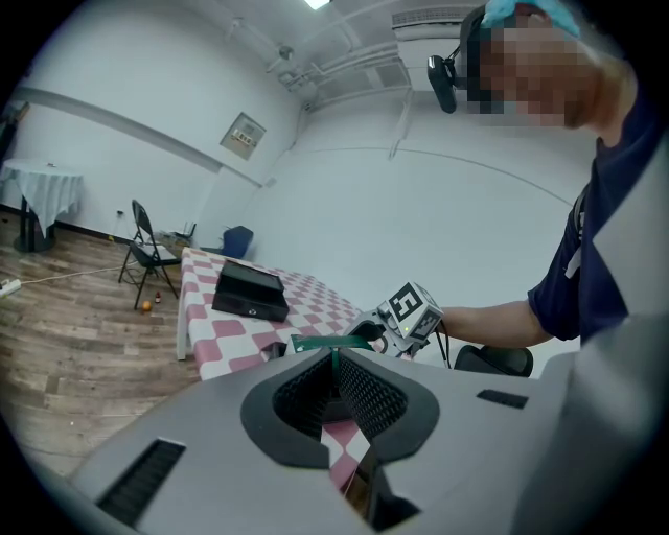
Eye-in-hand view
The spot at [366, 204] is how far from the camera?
4.1 ft.
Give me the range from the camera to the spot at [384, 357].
0.3 ft.
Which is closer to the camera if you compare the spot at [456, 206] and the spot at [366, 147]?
The spot at [456, 206].
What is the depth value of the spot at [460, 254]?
2.7 ft.
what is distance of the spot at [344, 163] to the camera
4.8 ft.
